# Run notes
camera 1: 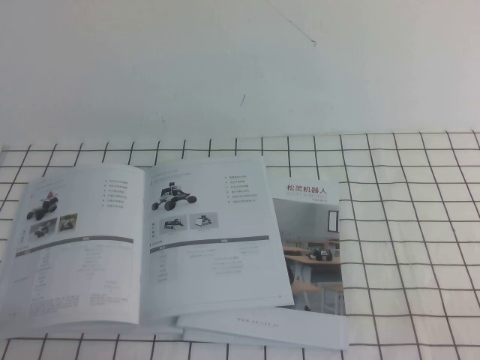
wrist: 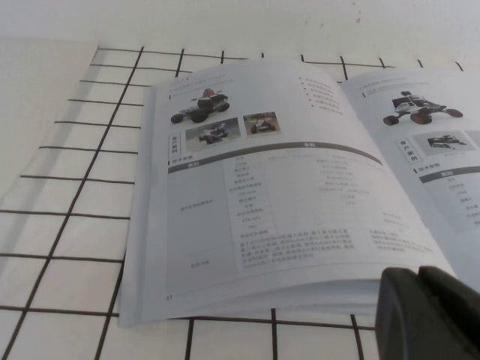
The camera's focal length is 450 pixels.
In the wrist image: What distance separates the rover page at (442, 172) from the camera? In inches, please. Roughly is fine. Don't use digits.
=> Fifteen inches.
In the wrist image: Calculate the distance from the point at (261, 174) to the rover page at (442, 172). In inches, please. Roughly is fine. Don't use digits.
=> Seven inches.
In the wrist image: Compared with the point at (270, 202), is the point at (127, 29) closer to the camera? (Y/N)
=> N.
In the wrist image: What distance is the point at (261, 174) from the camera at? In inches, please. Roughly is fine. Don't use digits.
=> Thirteen inches.
